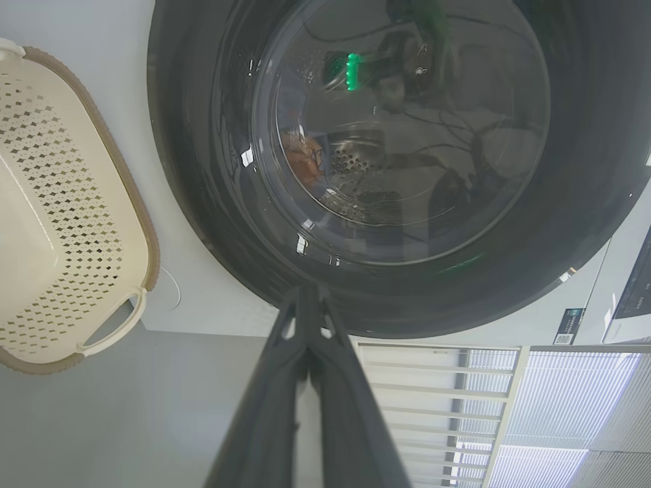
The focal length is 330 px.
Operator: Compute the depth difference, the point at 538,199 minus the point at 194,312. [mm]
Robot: -199
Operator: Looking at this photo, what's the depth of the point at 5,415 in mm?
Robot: 368
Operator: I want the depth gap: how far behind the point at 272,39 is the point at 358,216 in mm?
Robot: 83
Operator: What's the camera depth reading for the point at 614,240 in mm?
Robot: 362
